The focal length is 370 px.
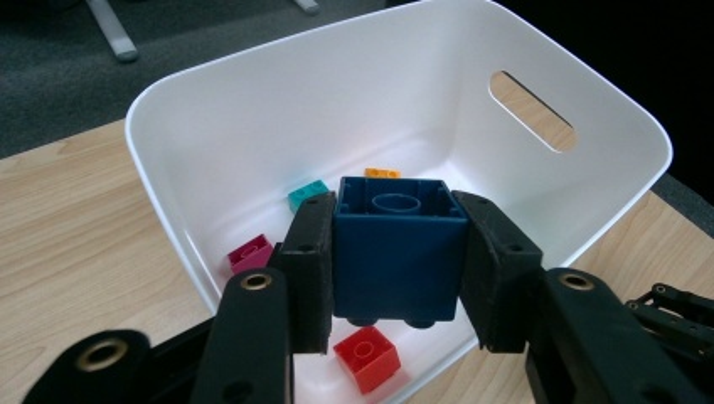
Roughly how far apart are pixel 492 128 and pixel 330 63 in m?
0.15

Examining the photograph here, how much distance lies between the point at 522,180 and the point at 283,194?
0.20m

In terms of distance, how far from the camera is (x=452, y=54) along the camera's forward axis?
0.30 meters

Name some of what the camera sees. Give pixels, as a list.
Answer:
- blue brick (394,248)

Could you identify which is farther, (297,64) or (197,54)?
(197,54)

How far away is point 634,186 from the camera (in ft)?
0.70

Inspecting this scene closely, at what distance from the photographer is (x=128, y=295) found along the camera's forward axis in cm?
26.3

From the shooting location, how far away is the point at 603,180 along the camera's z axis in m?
0.25

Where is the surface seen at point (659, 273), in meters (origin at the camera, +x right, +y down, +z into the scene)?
(0.279, 0.065, 0.335)

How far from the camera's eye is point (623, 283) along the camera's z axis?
32.4 cm

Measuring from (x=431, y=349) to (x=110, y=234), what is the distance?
10.35 inches

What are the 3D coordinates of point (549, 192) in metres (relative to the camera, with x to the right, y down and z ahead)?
(0.153, -0.008, 0.290)

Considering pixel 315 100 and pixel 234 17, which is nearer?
pixel 315 100

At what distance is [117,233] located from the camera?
0.939 feet

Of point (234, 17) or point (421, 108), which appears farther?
point (234, 17)

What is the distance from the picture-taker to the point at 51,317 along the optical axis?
249mm

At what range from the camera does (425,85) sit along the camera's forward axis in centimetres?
31.6

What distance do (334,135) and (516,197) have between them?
167 mm
